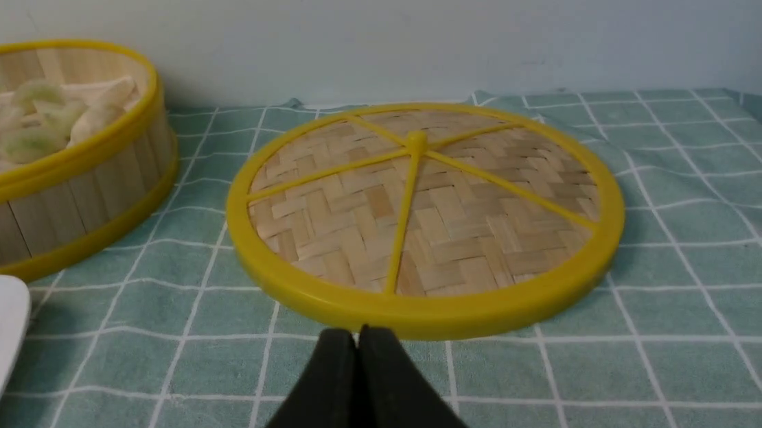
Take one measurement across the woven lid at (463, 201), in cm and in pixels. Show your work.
Actual span: about 22.6 cm
Edges: (244, 201), (600, 201)
Apparent span = 600 - 244 = 356 px
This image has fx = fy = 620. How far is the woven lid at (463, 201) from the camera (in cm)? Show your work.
Depth = focal length * actual span / apparent span = 620 * 22.6 / 356 = 39.4 cm
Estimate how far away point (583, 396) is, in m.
0.29
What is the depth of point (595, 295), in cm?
34.4
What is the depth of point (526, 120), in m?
0.48
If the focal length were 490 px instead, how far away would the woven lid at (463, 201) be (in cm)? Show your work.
Depth = focal length * actual span / apparent span = 490 * 22.6 / 356 = 31.1 cm
